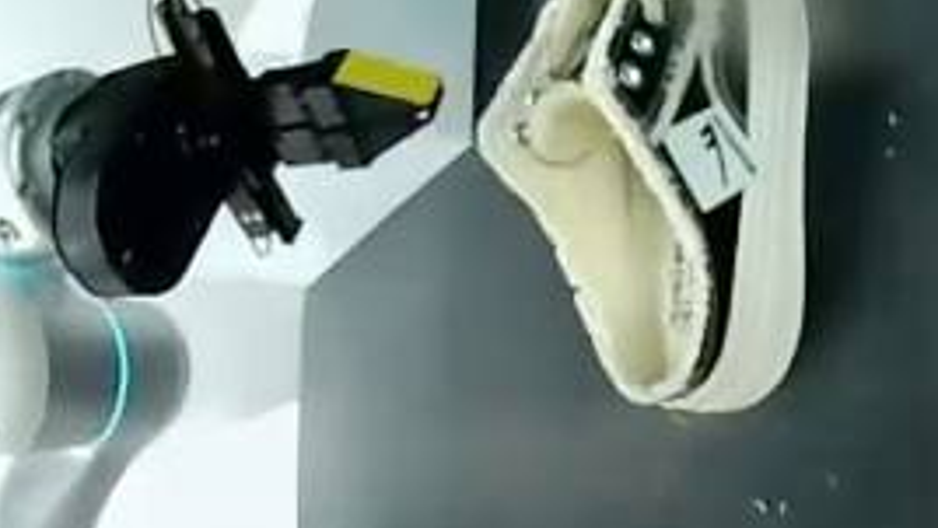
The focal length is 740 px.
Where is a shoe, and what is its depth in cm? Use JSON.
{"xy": [649, 117], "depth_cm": 26.7}
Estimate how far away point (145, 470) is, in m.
1.361
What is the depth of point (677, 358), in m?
0.296
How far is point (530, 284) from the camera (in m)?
0.447
